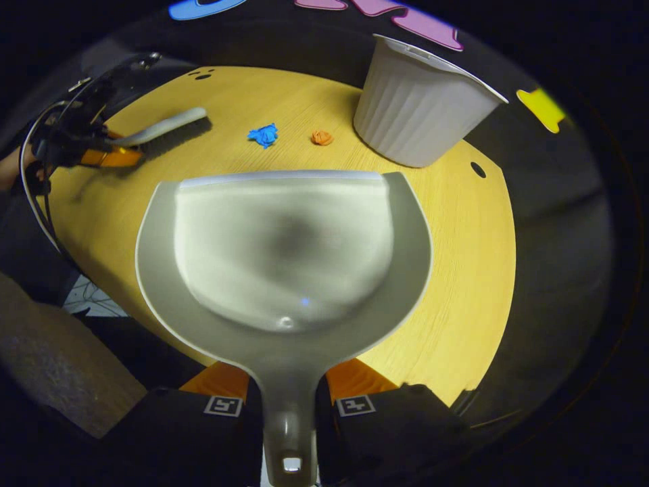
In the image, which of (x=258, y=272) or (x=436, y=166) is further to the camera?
(x=436, y=166)

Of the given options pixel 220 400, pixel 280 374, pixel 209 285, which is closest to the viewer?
pixel 220 400

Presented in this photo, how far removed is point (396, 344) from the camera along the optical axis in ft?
0.814

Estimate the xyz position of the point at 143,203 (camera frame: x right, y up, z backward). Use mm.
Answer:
(-268, 73, -238)

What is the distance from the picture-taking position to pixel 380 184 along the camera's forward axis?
0.612ft

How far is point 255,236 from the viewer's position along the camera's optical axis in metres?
0.168

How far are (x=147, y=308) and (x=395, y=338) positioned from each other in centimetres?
32.7

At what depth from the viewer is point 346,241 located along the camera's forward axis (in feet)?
0.583

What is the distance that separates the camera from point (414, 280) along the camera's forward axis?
141 millimetres

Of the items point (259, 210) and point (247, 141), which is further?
point (247, 141)

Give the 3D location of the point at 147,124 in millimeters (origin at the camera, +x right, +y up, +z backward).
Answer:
(-377, 316, -292)

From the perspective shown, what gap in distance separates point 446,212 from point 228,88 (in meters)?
0.577

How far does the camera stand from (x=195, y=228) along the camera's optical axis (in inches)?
6.33

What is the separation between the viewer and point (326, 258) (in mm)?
173

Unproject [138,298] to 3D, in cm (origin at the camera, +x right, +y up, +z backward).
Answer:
(-23.8, -8.2, -19.5)

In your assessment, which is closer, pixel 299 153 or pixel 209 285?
pixel 209 285

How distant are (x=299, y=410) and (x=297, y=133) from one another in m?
0.404

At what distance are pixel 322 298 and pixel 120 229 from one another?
12.37 inches

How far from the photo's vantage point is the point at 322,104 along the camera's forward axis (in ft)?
1.257

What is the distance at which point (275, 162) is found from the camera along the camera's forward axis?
30.1cm

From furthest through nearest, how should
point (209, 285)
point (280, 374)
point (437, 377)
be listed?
point (437, 377) > point (209, 285) > point (280, 374)

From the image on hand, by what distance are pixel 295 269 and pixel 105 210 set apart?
1.158 ft
